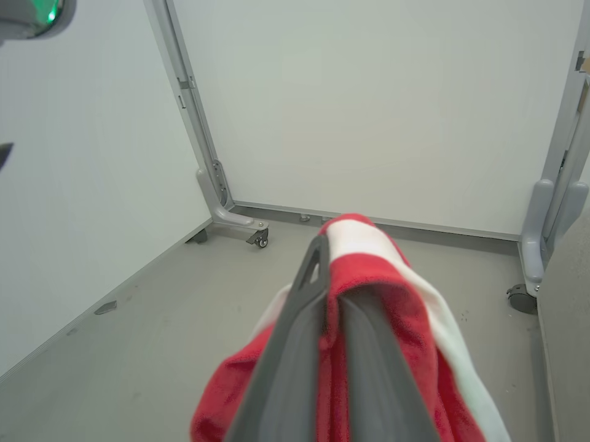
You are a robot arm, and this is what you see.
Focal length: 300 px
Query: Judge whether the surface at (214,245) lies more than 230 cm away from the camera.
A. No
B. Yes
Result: A. No
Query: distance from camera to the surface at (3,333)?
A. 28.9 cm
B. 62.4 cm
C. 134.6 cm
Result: B. 62.4 cm
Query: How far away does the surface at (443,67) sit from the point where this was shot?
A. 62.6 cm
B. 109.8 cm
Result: A. 62.6 cm
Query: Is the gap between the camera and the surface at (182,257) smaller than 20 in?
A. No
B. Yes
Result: A. No
